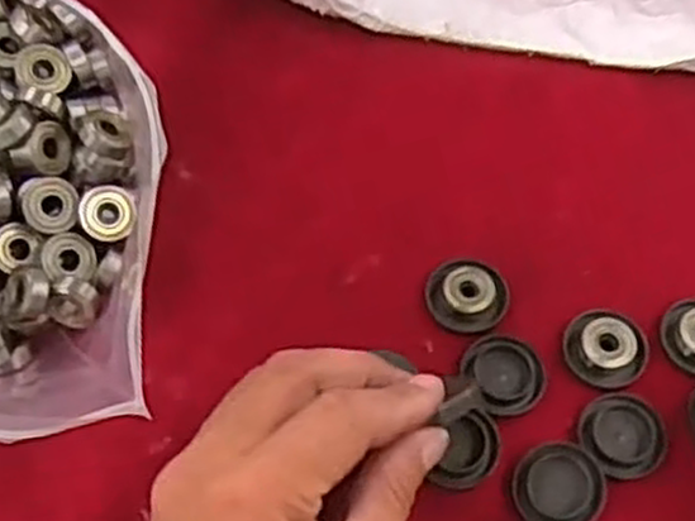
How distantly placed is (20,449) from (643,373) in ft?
0.80

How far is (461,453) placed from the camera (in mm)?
367

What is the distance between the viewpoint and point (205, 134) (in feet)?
1.46

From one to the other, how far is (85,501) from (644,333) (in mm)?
229

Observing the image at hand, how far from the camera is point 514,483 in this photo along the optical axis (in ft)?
1.19

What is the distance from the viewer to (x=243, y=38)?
1.569 ft

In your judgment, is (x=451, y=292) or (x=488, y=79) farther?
(x=488, y=79)

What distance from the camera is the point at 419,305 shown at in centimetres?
40.8

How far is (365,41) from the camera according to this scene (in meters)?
0.47

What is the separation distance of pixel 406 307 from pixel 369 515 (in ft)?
0.37

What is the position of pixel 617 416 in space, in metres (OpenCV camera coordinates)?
(0.104, 0.061, 0.376)

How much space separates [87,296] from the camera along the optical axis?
375mm

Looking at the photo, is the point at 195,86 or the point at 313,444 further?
the point at 195,86

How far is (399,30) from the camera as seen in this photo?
0.47 meters

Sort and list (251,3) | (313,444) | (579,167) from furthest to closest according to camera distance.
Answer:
(251,3) > (579,167) > (313,444)

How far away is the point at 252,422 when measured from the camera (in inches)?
11.86

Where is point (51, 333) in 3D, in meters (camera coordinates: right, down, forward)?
(-0.117, 0.029, 0.391)

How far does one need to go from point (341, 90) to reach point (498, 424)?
0.578 ft

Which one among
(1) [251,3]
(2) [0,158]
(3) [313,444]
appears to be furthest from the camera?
(1) [251,3]

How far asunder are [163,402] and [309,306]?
71 millimetres

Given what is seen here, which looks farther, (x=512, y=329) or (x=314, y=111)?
(x=314, y=111)

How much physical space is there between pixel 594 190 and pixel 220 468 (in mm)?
228

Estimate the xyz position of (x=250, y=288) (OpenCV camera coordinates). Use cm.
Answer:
(-4.0, 1.2, 41.0)
